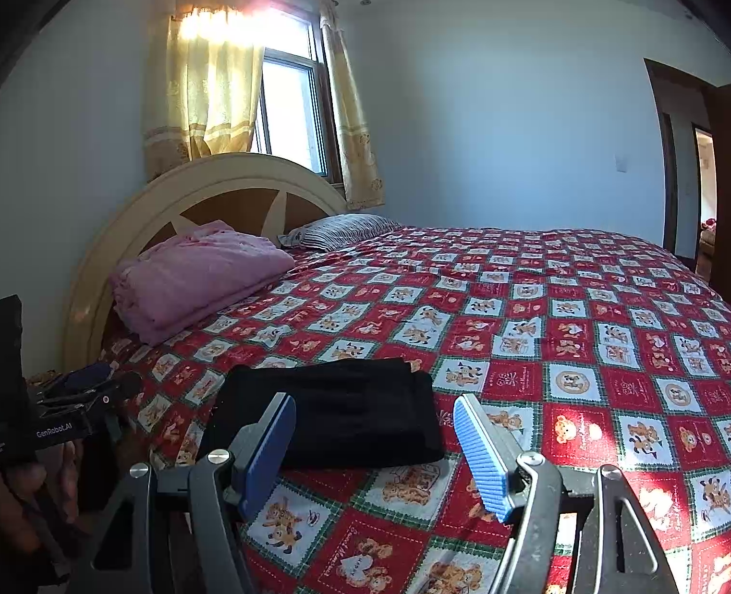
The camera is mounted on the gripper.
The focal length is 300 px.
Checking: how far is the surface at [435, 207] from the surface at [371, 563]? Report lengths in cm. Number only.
251.0
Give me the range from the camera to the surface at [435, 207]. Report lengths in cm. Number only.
240.0
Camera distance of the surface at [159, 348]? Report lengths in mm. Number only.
615
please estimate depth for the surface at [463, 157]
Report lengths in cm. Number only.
211.8
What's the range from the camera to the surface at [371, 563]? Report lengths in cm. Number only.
17.5
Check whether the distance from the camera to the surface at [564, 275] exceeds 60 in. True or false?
false
